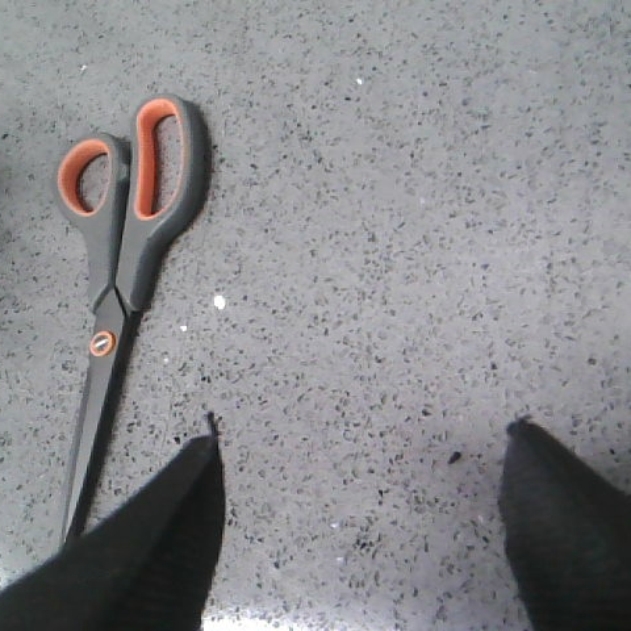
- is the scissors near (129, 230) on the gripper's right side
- no
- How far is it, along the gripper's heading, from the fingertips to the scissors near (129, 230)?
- Approx. 17.5cm.
